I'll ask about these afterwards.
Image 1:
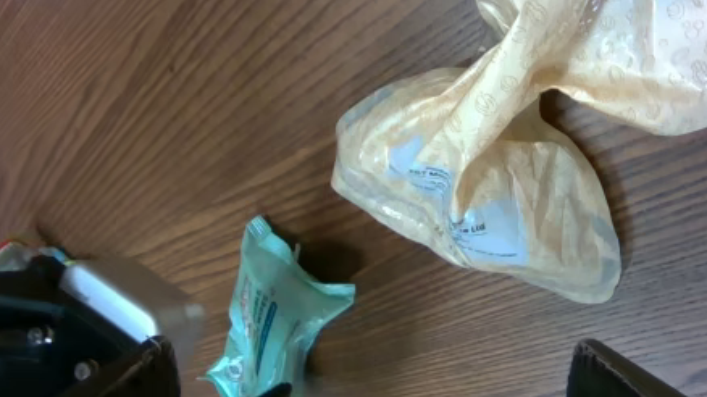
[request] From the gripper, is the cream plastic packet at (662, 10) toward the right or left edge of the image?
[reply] right
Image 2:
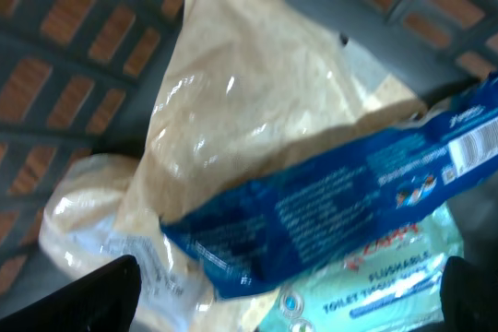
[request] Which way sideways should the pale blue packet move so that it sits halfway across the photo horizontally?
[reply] left
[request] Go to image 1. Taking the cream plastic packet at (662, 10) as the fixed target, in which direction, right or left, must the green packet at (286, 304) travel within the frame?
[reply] right
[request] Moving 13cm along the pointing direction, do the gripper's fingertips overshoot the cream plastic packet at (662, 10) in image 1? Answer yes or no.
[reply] yes
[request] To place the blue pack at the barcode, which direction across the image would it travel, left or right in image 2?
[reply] right
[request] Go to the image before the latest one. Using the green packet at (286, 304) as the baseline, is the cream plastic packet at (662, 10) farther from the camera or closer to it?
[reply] closer
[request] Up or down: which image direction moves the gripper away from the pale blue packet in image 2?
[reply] up
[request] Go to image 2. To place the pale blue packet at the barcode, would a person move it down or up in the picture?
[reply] up
